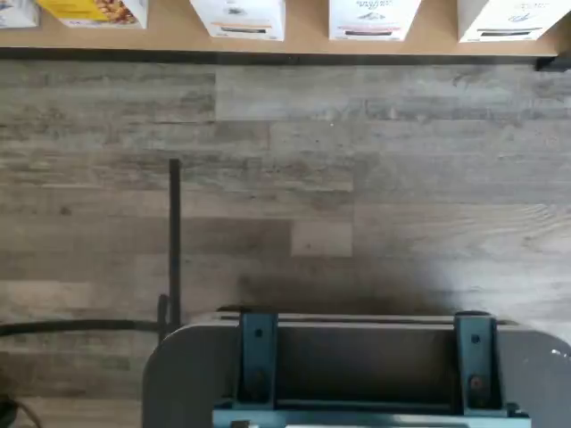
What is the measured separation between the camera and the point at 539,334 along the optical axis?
633 mm

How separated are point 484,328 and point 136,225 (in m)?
0.624

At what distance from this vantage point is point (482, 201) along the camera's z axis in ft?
3.038

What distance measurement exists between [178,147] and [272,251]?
24.8 cm

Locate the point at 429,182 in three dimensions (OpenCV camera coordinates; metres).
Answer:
(0.236, -0.071, 0.931)

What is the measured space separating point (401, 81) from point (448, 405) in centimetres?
56.5

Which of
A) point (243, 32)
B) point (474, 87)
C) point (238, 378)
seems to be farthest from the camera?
point (474, 87)

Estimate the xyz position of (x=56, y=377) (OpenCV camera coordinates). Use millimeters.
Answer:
(-423, 276, 970)

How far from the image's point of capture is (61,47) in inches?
35.38

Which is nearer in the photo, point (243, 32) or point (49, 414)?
point (243, 32)

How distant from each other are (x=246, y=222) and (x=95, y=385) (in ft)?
1.304

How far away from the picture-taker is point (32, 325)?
0.974 metres

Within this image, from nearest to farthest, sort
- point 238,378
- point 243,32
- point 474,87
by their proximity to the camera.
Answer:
1. point 238,378
2. point 243,32
3. point 474,87

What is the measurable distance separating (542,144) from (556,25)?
0.630 feet

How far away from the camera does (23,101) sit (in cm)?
97.6

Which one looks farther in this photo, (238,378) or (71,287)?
(71,287)

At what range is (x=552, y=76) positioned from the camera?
92.2cm

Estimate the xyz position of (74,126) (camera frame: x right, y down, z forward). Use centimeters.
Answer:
(-39.1, -17.4, 96.9)

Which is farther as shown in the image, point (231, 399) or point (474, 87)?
point (474, 87)

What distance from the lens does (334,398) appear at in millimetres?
643

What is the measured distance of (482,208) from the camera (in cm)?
92.6

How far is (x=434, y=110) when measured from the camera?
932 mm

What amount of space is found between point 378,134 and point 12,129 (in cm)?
65.6
